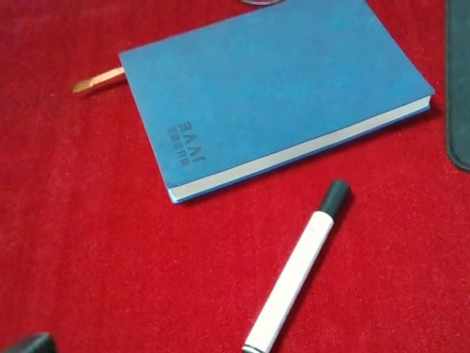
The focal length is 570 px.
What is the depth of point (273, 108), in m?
0.445
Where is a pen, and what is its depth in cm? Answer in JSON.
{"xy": [298, 272], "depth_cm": 39.0}
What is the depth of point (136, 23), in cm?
54.2
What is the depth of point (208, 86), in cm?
46.0
